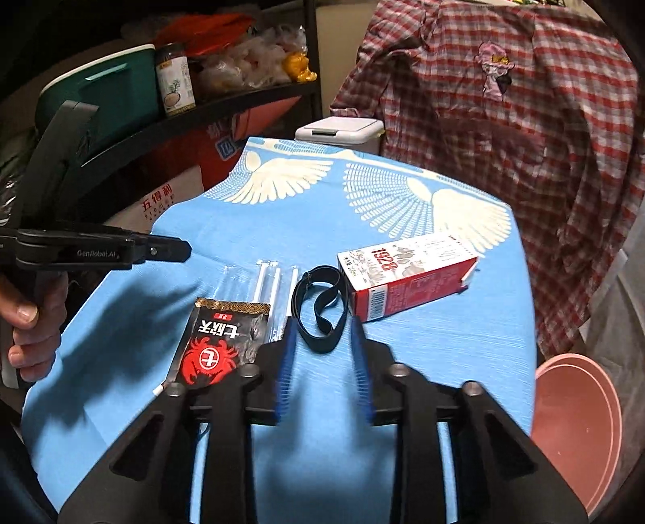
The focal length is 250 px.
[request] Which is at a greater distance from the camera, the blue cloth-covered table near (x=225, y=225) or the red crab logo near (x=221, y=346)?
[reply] I'd go with the blue cloth-covered table.
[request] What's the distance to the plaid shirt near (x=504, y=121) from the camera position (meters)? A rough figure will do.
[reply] The camera is 0.38 meters from the plaid shirt near (x=504, y=121).
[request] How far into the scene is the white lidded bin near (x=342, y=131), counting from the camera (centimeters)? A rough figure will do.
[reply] I'd estimate 54 centimeters.
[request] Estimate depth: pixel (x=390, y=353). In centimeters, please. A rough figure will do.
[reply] It's 9 centimeters away.
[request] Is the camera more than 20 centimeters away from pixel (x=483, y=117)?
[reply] yes
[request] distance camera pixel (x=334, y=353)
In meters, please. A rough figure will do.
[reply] Estimated at 0.17 meters.
